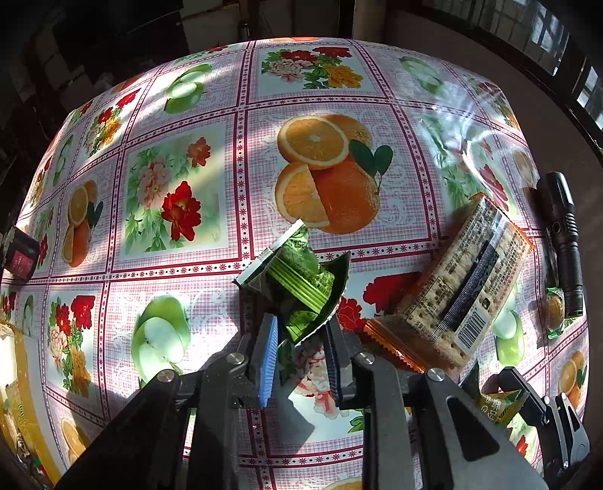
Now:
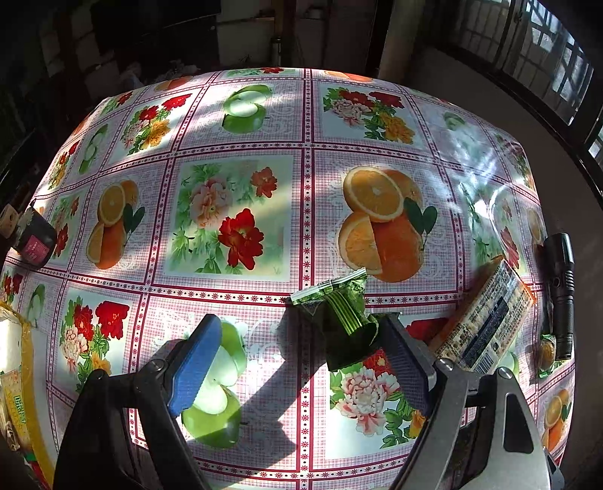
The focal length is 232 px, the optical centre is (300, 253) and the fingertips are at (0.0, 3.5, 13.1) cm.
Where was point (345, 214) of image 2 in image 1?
[280, 167]
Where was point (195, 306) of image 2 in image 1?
[145, 285]
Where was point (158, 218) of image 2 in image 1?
[113, 208]
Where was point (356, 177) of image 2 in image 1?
[292, 128]
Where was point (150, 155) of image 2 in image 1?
[105, 153]
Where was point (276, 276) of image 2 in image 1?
[215, 244]
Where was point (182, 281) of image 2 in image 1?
[134, 263]
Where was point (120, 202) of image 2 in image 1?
[84, 202]
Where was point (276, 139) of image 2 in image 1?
[211, 109]
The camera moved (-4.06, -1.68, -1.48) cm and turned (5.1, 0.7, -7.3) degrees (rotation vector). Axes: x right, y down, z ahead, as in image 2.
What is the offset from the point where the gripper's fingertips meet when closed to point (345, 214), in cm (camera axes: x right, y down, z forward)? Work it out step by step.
In image 1: (280, 167)
Lens distortion: small
With the camera's turn undone = (280, 167) rotated by (-5.1, -0.7, 7.3) degrees = (287, 188)
Shift in x = 287 - 345 = -58 px
Pixels from centre = 287 - 300 = -13 px
Depth = (focal length * move right - pixels from centre * move ahead) / shift = (232 * (-4.06) - (-13) * (-1.48)) / (-58) = (-941.92 - 19.24) / (-58) = -961.16 / (-58) = 16.6 cm
Right of the camera = (x - centre x) * depth / focal length = (345 - 300) * 16.6 / 232 = 3.2 cm
Down from the camera = (y - centre y) * depth / focal length = (214 - 253) * 16.6 / 232 = -2.8 cm
From the fingertips = (right, down, depth) - fingertips = (3.2, -2.8, 16.6) - (0.0, 3.5, 13.1) = (3.2, -6.3, 3.5) cm
If I closed now, would that point be between the fingertips? no
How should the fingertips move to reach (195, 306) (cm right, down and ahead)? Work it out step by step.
In image 1: (145, 285)
Lens distortion: too large to triangulate
Depth ~ 14.8 cm
Right of the camera ~ -7.4 cm
Down from the camera ~ 3.7 cm
From the fingertips = (right, down, depth) - fingertips = (-7.4, 3.7, 14.8) - (0.0, 3.5, 13.1) = (-7.4, 0.2, 1.7) cm
If I closed now, would that point be between the fingertips? no
